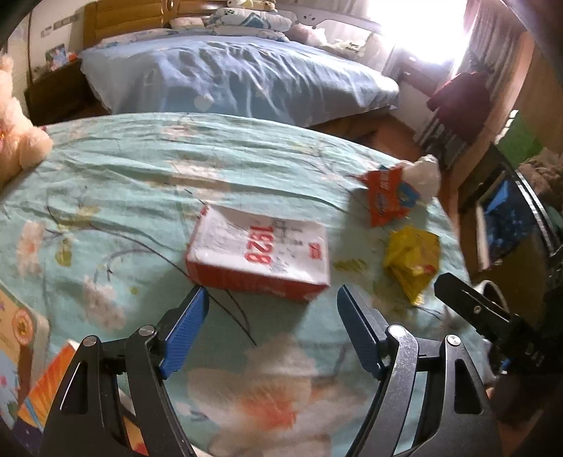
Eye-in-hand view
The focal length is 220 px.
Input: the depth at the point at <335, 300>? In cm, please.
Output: 14.8
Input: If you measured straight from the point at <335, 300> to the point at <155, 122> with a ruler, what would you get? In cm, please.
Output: 29.7
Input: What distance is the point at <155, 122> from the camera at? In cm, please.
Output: 23.6
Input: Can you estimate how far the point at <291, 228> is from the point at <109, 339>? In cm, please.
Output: 14.5
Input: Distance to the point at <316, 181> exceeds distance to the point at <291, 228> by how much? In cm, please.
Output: 7.8
